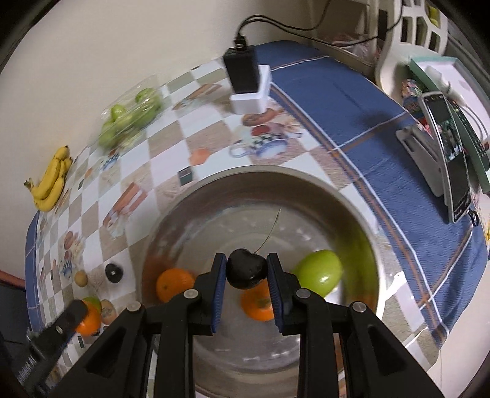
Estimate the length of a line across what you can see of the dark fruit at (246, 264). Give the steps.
True size ≈ 2.6 cm
Opposite edges: (244, 289), (248, 250)
Size in pixels = sqrt((248 - 244)^2 + (289 - 250)^2) = 39 px
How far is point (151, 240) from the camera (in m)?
0.181
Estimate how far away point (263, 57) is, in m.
0.327
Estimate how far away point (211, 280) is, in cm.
9.0
